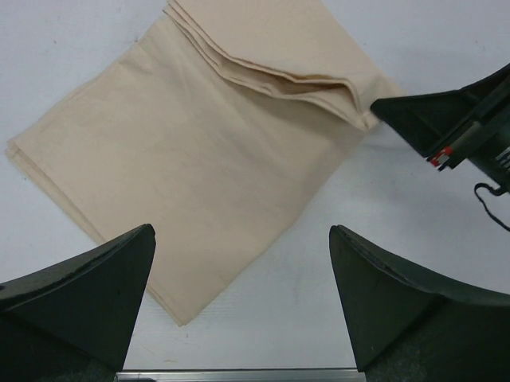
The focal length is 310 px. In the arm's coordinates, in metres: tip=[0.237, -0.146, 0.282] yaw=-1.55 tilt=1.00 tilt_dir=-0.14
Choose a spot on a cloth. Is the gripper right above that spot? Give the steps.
Cloth: pixel (204, 155)
Where the gripper would land: (202, 226)
Offset right in the image: about -0.001 m
Offset up in the image: about 0.092 m
Image right, in the arm's axes = (cos(yaw), sin(yaw)) = (cos(-1.55), sin(-1.55)) = (0.021, -1.000)
Image up, in the arm's axes = (-sin(yaw), cos(yaw)) = (1.000, 0.021)
Move = offset right * image right + offset up * image up = -0.001 * (0.021, -1.000) + 0.092 * (1.000, 0.021) = (0.092, 0.003) m
Target = tip + move = (0.237, -0.146) + (0.092, 0.003) = (0.329, -0.143) m
Length of the move = sqrt(0.092^2 + 0.003^2) = 0.092 m
Lined up (within 0.02 m)? 0.092 >= 0.02, so no
